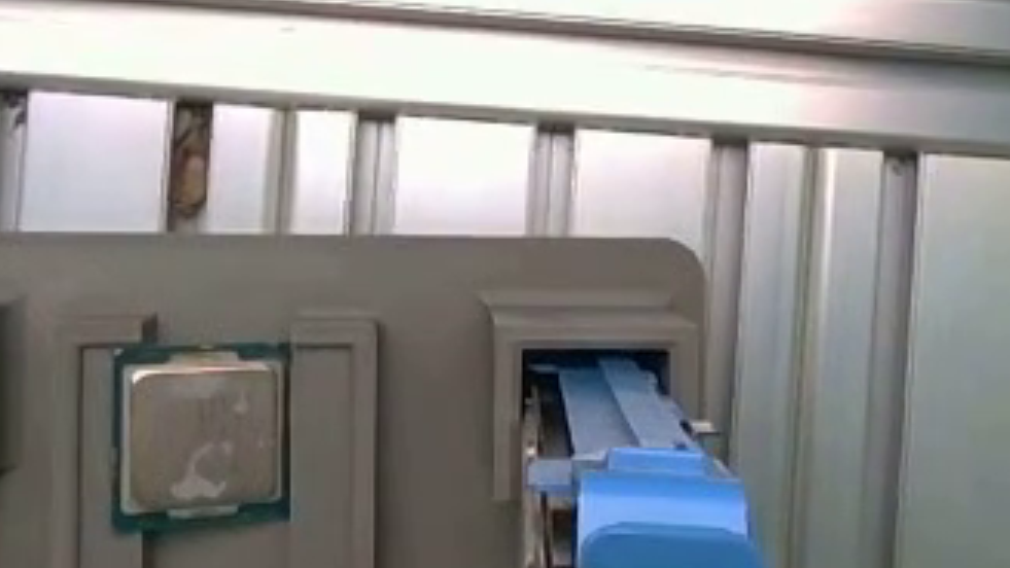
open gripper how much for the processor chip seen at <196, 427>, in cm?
It measures about 3.3 cm.
